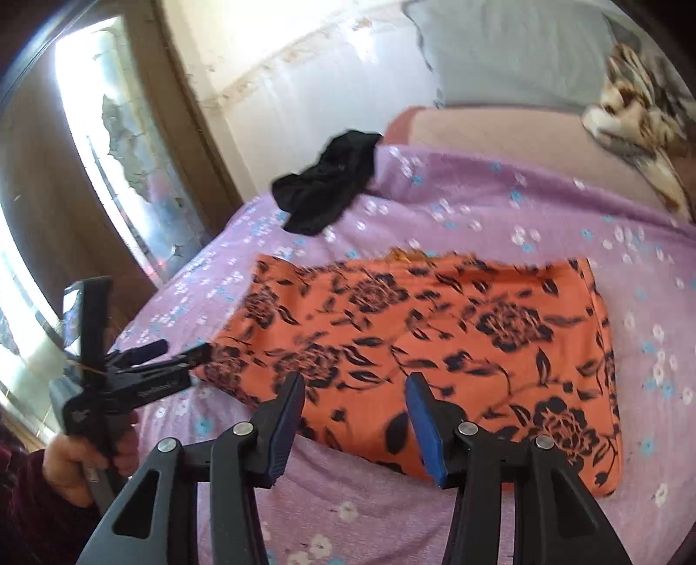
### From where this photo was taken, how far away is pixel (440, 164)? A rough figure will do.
approximately 46cm

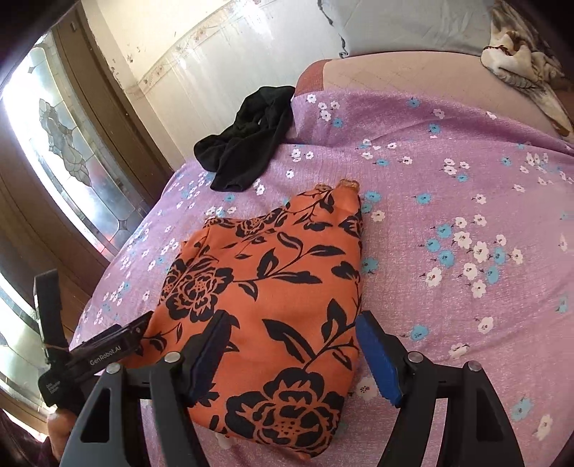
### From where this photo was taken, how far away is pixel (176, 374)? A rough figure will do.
approximately 6cm

